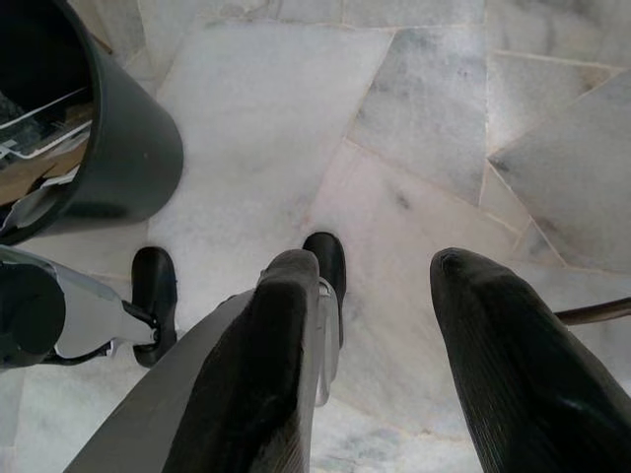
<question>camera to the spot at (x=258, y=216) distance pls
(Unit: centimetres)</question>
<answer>65.7 cm</answer>
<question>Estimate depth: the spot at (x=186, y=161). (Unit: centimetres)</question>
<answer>66.4 cm</answer>
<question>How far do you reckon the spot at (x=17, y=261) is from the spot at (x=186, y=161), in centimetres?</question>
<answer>36.0 cm</answer>
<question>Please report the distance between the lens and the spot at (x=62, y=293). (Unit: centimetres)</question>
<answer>37.0 cm</answer>
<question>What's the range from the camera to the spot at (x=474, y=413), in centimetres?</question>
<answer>7.7 cm</answer>
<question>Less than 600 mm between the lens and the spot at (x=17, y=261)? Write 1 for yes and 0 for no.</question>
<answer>1</answer>
